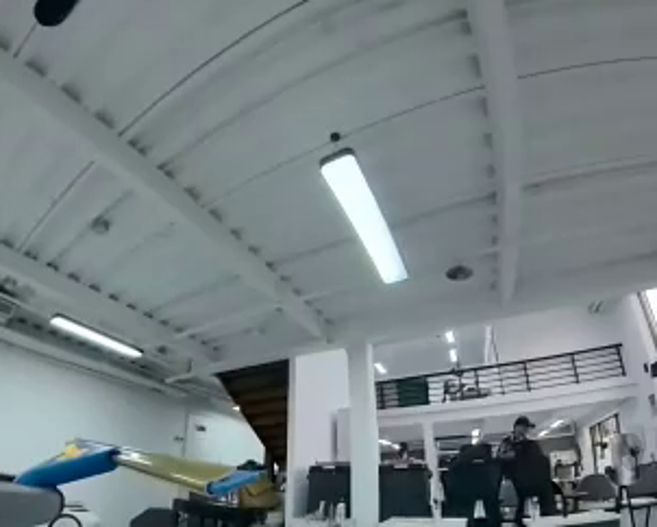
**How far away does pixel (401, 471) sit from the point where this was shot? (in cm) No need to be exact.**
I'd estimate 304 cm.

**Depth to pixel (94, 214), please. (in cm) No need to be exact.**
Estimated at 228 cm.

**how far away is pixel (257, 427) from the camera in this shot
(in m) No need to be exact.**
Maybe 4.89 m.

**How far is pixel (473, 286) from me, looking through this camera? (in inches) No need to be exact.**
The depth is 140 in.

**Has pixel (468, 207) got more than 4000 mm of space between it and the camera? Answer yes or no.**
no

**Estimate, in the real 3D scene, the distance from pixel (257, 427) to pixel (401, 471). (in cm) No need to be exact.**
My estimate is 277 cm.

